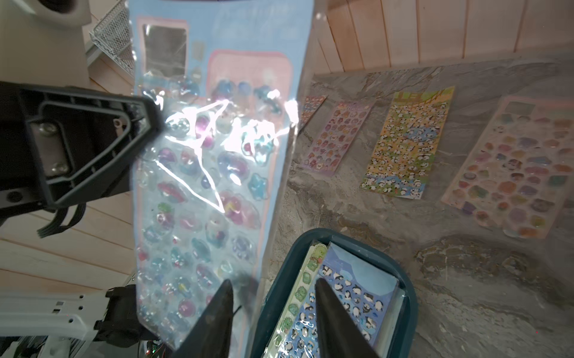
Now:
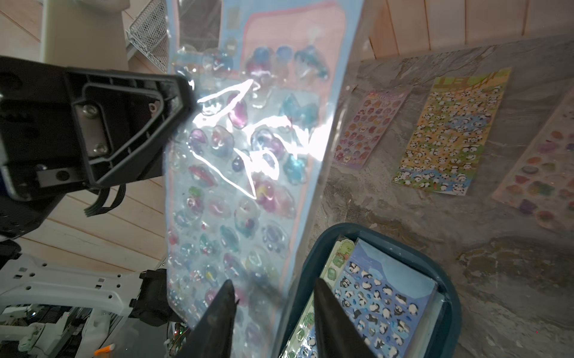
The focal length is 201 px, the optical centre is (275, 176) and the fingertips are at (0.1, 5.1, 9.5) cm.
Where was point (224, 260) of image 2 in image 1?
[197, 271]
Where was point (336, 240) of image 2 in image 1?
[310, 245]
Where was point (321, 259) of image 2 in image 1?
[296, 264]
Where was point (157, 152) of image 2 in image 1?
[123, 170]
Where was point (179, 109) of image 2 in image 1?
[146, 129]
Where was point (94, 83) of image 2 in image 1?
[53, 102]
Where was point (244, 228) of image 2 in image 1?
[215, 239]
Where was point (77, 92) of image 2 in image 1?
[33, 110]
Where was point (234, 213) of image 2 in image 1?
[205, 226]
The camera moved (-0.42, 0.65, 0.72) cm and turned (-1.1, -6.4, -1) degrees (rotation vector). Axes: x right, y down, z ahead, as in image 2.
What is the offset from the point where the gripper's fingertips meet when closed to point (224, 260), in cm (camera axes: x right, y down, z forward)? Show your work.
Match in image 1: (197, 271)
Lens distortion: small
Without the rotation = (197, 271) rotated by (1.1, 6.4, 1) degrees = (221, 262)
Shift in x = 221 − 224 = -3 px, too small to triangulate
Depth by eye ≈ 11.0 cm
Right of the camera ≈ -2.8 cm
Down from the camera ≈ 4.3 cm
Offset = (right, down, depth) − fingertips = (-2.8, 4.3, 11.0) − (0.1, 5.1, 9.5) = (-2.9, -0.8, 1.5) cm
If I closed now, would that point be between the fingertips? no
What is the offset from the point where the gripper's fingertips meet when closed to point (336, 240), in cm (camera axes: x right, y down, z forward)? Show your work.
Match in image 1: (310, 245)
Lens distortion: small
Without the rotation = (310, 245) rotated by (1.1, 6.4, 1) degrees = (332, 243)
Shift in x = 332 − 336 = -4 px, too small to triangulate
Depth by eye ≈ 30.9 cm
Right of the camera ≈ 9.4 cm
Down from the camera ≈ 9.2 cm
Offset = (right, down, depth) − fingertips = (9.4, 9.2, 30.9) − (0.1, 5.1, 9.5) = (9.3, 4.1, 21.4) cm
If I closed now, would that point be between the fingertips? no
